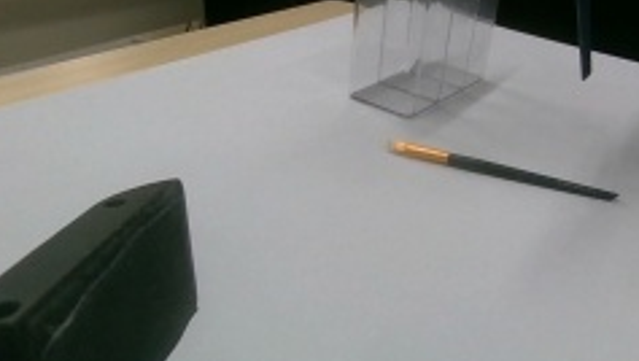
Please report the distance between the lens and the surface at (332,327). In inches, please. 9.7 inches
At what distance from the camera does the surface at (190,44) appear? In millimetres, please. 598 millimetres
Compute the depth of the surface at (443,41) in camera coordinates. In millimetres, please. 421 millimetres
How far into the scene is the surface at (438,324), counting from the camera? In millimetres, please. 249 millimetres
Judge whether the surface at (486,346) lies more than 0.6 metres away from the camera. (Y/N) N
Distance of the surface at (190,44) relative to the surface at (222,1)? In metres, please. 1.005 metres
